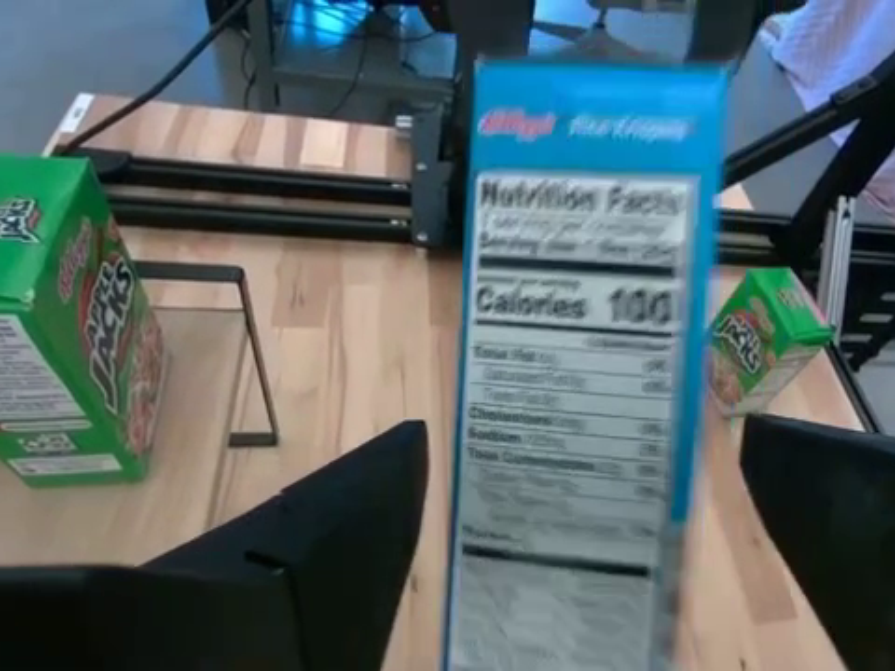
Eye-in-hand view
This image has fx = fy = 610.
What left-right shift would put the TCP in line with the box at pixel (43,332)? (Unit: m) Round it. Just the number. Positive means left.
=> +0.16
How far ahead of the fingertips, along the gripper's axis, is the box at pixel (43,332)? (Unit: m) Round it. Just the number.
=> 0.07
